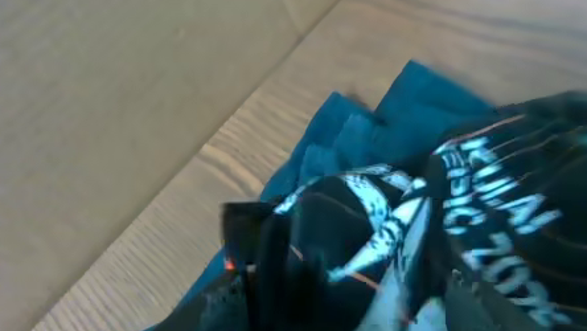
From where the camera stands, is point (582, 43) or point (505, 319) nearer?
point (505, 319)

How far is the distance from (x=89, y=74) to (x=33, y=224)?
104mm

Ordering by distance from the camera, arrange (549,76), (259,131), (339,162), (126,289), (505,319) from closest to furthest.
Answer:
(505,319)
(339,162)
(549,76)
(126,289)
(259,131)

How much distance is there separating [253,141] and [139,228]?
0.347ft

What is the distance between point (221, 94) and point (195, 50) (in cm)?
4.5

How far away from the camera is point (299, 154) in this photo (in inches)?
11.71

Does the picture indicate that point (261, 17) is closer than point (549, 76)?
No

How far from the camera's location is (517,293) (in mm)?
114

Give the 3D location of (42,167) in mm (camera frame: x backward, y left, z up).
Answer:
(-285, 153, -1)

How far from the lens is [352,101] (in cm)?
32.7

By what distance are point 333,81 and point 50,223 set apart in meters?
0.222

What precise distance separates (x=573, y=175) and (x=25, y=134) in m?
0.283

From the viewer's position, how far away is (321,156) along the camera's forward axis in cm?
24.2

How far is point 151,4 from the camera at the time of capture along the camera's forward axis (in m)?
0.281

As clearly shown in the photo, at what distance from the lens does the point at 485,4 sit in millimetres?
328

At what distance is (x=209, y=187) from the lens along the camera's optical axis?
335 mm

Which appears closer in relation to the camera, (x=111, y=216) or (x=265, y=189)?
(x=265, y=189)

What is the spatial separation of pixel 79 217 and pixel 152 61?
0.119 meters

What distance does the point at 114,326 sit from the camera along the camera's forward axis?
0.998 feet

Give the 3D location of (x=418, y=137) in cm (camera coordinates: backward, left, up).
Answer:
(-21.2, -6.4, 1.4)

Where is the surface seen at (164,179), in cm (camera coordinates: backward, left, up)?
(-35.0, 9.9, -1.0)

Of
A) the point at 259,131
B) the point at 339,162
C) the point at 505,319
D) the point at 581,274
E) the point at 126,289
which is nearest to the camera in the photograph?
the point at 505,319

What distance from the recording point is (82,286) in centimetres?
33.1
